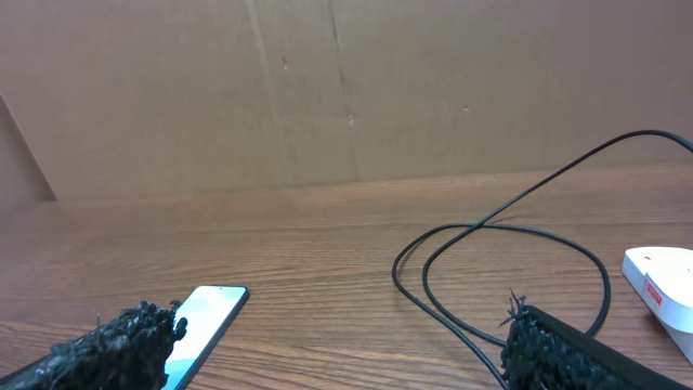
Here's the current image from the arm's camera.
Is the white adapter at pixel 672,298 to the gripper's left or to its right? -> right
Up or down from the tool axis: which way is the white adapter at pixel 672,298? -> down
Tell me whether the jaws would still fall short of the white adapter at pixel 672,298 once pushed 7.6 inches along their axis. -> no
